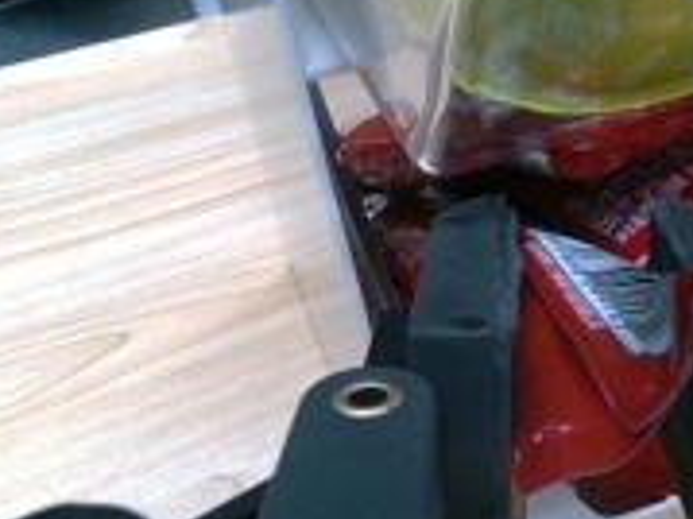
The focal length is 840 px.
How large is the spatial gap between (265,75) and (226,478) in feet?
0.365

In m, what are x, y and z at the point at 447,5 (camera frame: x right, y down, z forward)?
(0.010, -0.026, 0.084)

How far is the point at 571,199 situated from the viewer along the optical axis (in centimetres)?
10.8

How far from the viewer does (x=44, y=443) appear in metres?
0.244

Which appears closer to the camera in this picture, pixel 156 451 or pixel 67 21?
pixel 156 451

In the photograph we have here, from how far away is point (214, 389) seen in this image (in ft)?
0.815

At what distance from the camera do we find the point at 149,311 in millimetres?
272

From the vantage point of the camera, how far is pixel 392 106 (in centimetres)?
10.7

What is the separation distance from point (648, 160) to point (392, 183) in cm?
4.1

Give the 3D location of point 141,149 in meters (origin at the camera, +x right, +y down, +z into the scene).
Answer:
(-0.075, -0.042, 0.330)

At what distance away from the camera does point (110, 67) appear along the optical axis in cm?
37.2

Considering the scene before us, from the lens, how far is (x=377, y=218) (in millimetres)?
133

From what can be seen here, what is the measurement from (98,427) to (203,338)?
3.7 cm

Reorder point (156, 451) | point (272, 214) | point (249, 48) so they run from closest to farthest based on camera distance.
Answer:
point (249, 48), point (156, 451), point (272, 214)

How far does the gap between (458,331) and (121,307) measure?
0.214 metres

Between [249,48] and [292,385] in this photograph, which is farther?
[292,385]

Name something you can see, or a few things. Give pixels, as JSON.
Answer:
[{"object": "glossy red packet", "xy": [602, 338]}]

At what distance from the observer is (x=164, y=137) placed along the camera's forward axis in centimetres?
33.3
